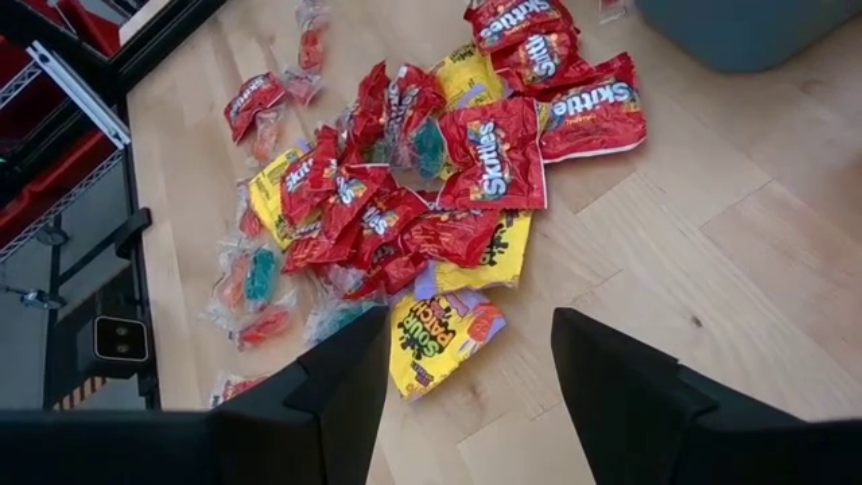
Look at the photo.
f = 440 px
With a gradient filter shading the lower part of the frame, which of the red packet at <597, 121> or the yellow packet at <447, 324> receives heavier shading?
the yellow packet
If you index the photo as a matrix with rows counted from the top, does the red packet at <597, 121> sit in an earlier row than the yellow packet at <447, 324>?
yes
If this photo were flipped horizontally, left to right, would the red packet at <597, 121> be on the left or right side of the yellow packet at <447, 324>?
left
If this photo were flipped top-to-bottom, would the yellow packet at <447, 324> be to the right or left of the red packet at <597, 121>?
left
